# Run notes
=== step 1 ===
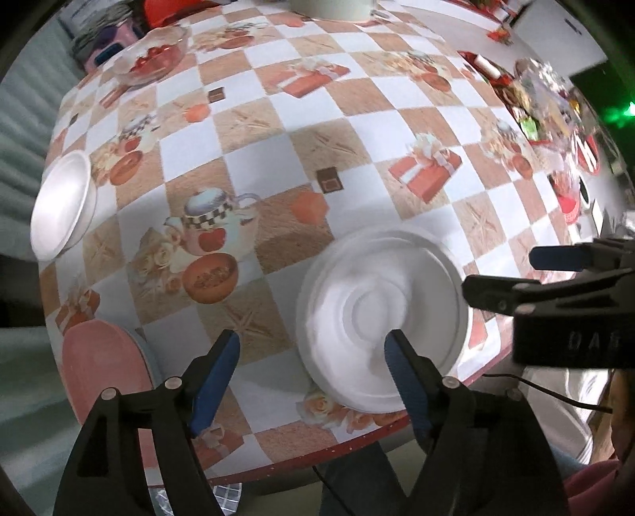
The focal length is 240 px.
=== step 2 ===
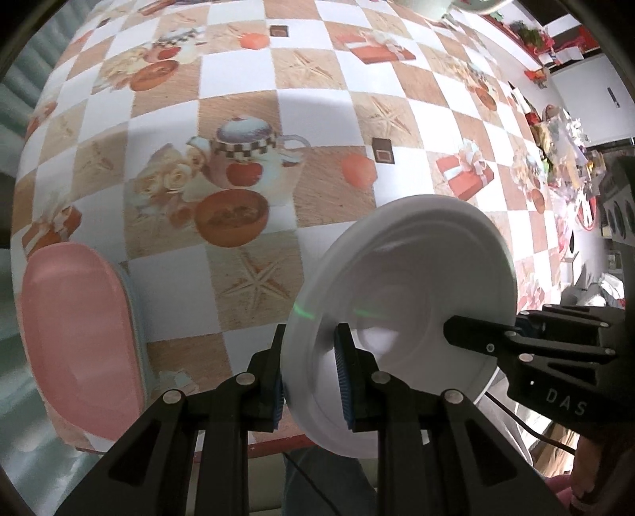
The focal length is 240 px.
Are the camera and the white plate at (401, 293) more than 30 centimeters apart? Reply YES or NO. NO
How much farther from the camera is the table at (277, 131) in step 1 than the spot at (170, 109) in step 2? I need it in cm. 5.2 centimeters
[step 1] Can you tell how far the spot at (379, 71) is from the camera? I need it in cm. 21.6 centimeters
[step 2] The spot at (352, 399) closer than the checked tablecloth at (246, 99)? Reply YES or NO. YES
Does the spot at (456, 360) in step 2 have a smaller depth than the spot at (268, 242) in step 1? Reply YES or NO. YES
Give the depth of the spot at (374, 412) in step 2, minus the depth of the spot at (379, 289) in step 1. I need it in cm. -10.8 centimeters
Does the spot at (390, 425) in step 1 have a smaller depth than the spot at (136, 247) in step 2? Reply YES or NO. NO
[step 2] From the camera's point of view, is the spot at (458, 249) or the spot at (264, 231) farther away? the spot at (264, 231)
